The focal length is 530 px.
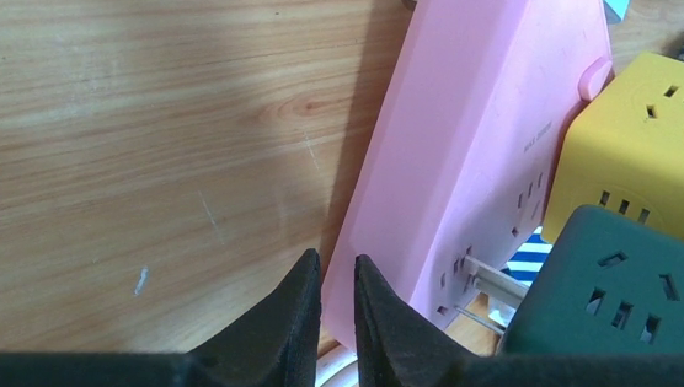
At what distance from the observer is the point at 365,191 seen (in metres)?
0.153

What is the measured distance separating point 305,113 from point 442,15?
0.045 meters

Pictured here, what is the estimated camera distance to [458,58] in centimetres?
13.2

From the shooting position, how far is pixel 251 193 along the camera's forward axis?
14.3cm

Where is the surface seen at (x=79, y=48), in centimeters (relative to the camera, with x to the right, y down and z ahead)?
(-5.2, -2.9, 10.4)

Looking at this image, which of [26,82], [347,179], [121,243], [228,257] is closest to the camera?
[26,82]

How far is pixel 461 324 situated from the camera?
24.6cm

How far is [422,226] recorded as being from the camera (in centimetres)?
14.4

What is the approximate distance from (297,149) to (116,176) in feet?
0.167

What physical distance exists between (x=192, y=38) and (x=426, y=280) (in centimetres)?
8.8

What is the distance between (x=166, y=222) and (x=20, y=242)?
3.2 centimetres

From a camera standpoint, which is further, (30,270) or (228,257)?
(228,257)

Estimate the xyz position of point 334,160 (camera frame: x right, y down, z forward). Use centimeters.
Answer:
(-0.3, -1.0, 16.1)

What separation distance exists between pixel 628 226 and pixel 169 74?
0.121m

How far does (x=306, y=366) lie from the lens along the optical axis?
100 mm

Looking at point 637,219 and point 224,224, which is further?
point 637,219

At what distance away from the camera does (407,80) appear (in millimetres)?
141

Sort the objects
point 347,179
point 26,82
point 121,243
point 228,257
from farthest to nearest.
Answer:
1. point 347,179
2. point 228,257
3. point 121,243
4. point 26,82

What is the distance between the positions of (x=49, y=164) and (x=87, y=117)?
0.012 m

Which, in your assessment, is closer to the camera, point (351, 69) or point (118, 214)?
point (118, 214)

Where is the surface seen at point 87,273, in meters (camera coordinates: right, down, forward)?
(-0.057, 0.018, 0.118)

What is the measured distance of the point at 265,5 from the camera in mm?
130

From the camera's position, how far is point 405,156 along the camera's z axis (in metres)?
0.145
